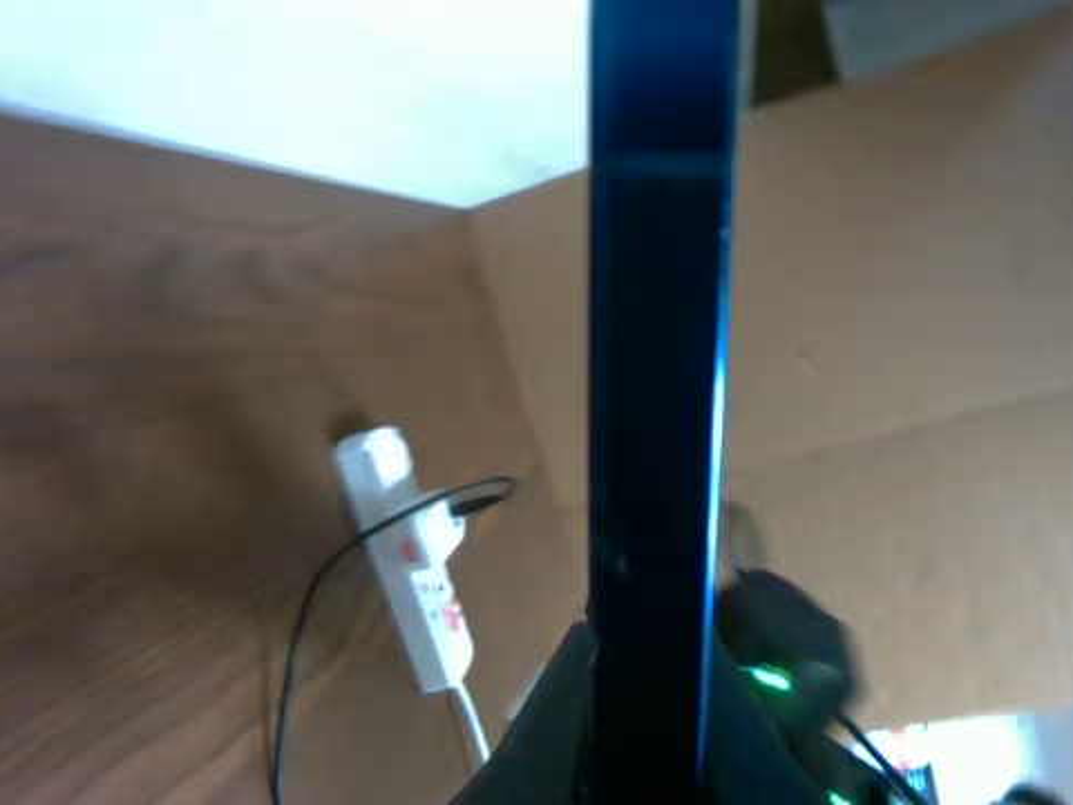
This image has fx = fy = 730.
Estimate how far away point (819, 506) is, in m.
0.93
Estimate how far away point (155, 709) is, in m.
0.34
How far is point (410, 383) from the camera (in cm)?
67.5
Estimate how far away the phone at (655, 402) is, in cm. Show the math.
True size ≈ 1.0 cm
Edge pixels: (588, 401), (723, 403)
Apparent size = √((723 - 588)² + (403 - 401)²) = 135 px
Distance = focal length · true size / apparent size = 730 · 1.0 / 135 = 5.4 cm
